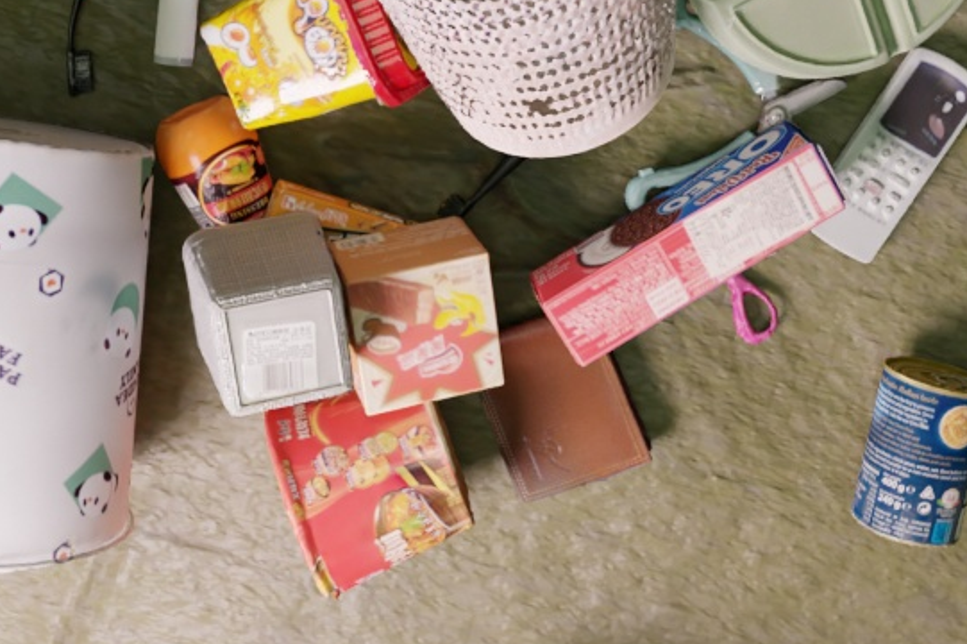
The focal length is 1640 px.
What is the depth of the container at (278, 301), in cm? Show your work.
Edge pixels: (253, 219), (288, 407)
True size ~ 11.8 cm
Size in pixels = sqrt((288 - 253)**2 + (407 - 219)**2) = 191 px
Distance from the camera = focal length * true size / size in pixels = 1640 * 11.8 / 191 = 101.3 cm
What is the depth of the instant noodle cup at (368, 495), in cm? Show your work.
Edge pixels: (333, 398), (395, 567)
True size ~ 12.0 cm
Size in pixels = sqrt((395 - 333)**2 + (567 - 398)**2) = 180 px
Distance from the camera = focal length * true size / size in pixels = 1640 * 12.0 / 180 = 109.3 cm
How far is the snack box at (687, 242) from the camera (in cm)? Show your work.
Edge pixels: (550, 325), (826, 157)
True size ~ 21.2 cm
Size in pixels = sqrt((826 - 550)**2 + (325 - 157)**2) = 323 px
Distance from the camera = focal length * true size / size in pixels = 1640 * 21.2 / 323 = 107.6 cm
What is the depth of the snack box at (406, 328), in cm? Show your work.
Edge pixels: (406, 224), (435, 401)
True size ~ 11.6 cm
Size in pixels = sqrt((435 - 406)**2 + (401 - 224)**2) = 179 px
Distance from the camera = focal length * true size / size in pixels = 1640 * 11.6 / 179 = 106.3 cm
